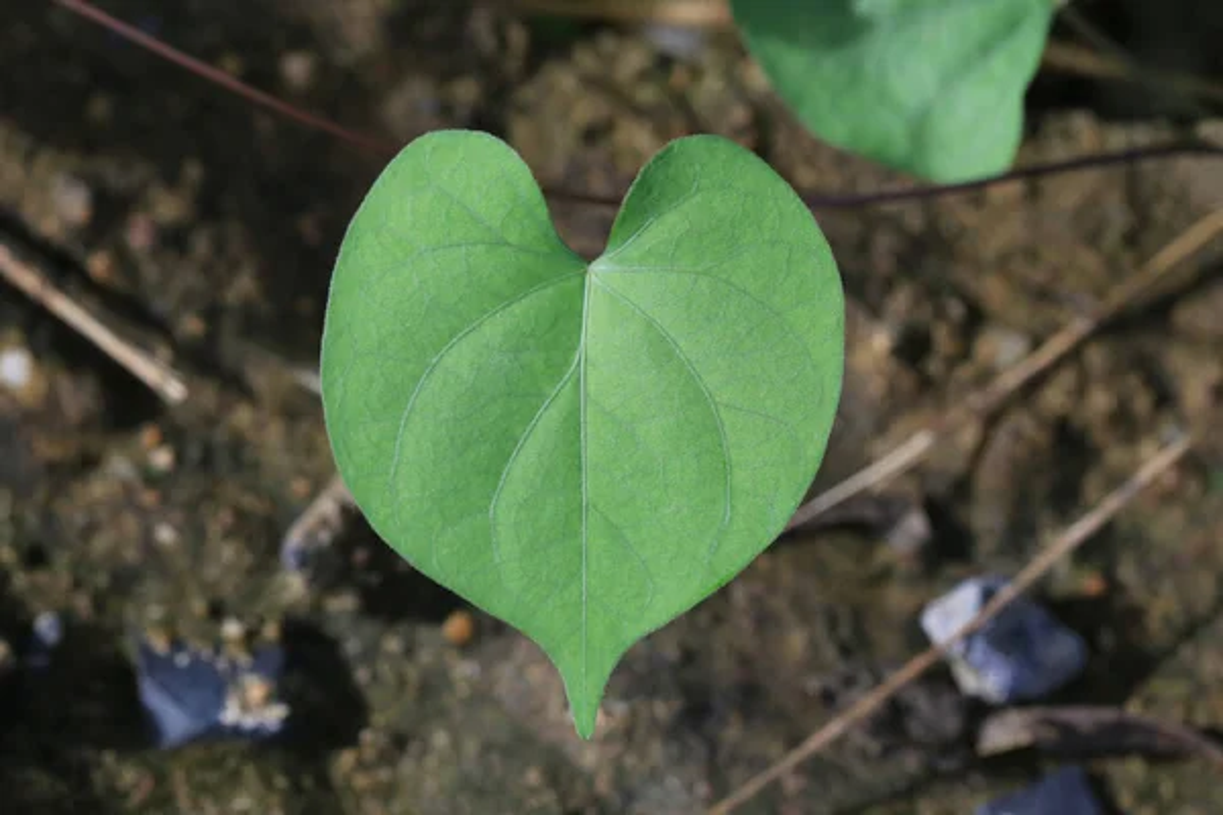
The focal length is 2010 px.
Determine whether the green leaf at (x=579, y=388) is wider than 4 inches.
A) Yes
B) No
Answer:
B)
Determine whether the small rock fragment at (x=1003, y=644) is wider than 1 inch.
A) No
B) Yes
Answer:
A)
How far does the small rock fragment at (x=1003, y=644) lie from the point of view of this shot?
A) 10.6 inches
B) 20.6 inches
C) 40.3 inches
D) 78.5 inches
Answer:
A)
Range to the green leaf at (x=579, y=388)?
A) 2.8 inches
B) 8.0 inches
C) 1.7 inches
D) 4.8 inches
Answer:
B)
